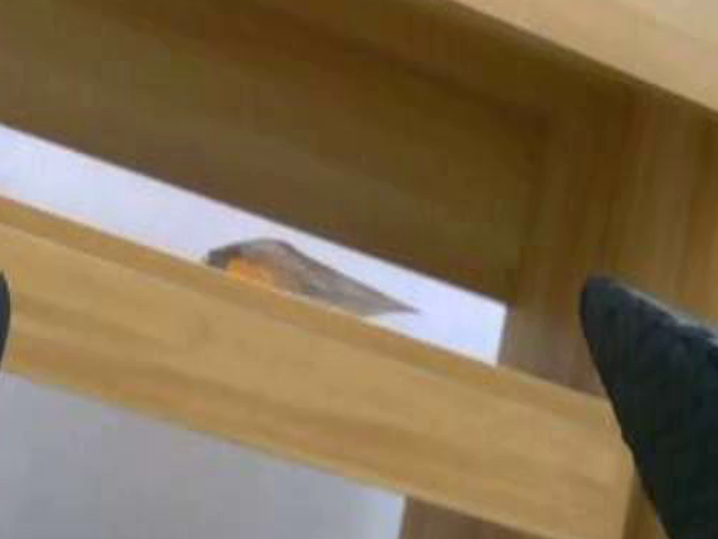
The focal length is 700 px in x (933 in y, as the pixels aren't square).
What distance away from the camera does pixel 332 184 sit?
888 mm

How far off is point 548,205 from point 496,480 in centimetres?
42.8

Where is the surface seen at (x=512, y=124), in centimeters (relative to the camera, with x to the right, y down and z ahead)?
(19.1, -13.9, 94.8)

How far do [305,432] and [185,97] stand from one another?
44.4 centimetres

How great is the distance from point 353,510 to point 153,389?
2.545 feet

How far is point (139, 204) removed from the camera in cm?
109.5

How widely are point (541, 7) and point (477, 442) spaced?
255 mm

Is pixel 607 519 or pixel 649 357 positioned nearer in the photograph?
pixel 649 357

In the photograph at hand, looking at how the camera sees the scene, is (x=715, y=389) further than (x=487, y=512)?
No

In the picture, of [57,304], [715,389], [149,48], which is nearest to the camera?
[715,389]

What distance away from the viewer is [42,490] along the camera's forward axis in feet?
3.426

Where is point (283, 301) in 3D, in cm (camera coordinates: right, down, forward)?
(-5.6, 1.8, 50.6)

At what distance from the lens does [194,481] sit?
3.665 ft

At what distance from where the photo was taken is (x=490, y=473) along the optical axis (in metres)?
0.553

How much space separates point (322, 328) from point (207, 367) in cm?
8.8

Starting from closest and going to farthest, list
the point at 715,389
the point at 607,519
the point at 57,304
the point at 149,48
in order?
the point at 715,389, the point at 57,304, the point at 607,519, the point at 149,48

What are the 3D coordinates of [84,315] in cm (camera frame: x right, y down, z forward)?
(-19.1, 2.4, 46.1)

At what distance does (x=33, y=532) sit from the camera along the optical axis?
104.0 cm

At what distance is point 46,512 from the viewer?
104.6 cm

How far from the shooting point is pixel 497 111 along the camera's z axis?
942 mm

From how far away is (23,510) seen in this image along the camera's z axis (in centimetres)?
103.6

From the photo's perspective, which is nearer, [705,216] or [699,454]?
[699,454]

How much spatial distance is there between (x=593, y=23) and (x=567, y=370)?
326 mm
